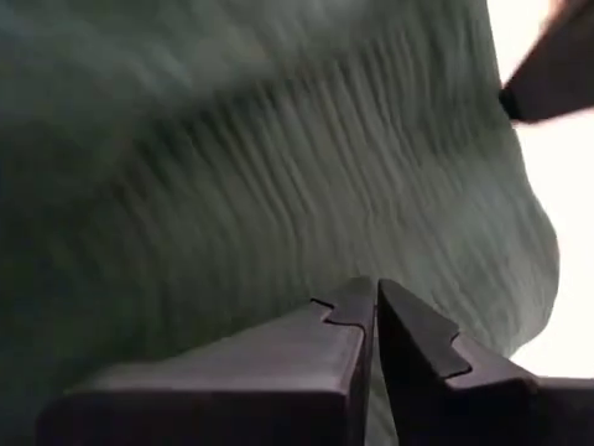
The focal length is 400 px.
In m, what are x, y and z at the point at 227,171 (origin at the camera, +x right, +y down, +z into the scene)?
(-0.019, -0.014, 0.111)

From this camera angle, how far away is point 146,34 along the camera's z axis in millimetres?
101

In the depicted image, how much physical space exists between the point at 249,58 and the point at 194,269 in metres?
0.060

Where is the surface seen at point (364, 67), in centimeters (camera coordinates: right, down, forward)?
(2.3, -5.4, 13.7)

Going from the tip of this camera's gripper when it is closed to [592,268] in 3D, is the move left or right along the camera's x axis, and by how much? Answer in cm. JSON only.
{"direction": "right", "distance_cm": 19.2}

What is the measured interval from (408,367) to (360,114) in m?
0.094

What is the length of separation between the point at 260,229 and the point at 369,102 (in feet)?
0.206

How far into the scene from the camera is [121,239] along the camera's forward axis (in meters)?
0.095

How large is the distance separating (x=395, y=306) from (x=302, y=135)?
65 mm

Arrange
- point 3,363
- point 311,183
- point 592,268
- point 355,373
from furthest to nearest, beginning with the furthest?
1. point 592,268
2. point 311,183
3. point 3,363
4. point 355,373

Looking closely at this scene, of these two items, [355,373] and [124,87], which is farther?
[124,87]

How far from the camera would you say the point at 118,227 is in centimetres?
9.5

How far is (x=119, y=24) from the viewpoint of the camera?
0.098 m

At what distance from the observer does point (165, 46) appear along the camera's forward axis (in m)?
0.102

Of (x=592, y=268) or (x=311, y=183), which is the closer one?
(x=311, y=183)

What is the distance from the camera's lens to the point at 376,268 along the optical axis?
13.2 centimetres

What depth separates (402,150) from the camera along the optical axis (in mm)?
146

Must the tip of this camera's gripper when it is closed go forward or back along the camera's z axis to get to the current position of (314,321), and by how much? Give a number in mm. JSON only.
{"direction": "back", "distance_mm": 31}

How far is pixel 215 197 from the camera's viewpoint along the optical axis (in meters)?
0.108

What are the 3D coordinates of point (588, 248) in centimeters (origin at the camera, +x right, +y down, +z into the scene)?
(21.0, 1.8, 26.9)

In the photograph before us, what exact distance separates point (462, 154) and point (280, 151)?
80 millimetres

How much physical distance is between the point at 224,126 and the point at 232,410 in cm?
8.8

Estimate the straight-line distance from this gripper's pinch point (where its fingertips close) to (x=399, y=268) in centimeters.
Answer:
3.3

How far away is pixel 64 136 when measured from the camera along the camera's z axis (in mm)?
91

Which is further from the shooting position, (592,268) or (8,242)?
(592,268)

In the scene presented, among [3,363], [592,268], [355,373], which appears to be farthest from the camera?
[592,268]

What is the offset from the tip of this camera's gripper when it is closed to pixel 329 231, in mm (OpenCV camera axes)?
(-10, -18, 18)
